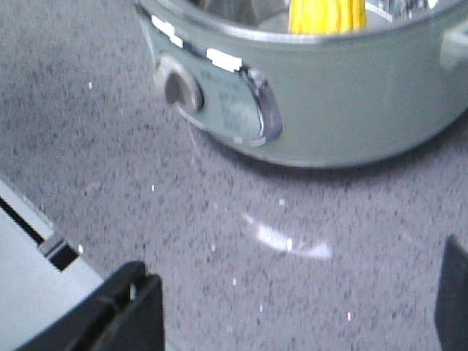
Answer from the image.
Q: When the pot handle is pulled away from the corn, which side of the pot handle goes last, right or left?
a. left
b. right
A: a
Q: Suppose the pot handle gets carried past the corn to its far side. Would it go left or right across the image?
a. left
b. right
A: a
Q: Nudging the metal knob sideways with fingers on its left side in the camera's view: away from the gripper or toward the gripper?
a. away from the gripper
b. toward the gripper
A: b
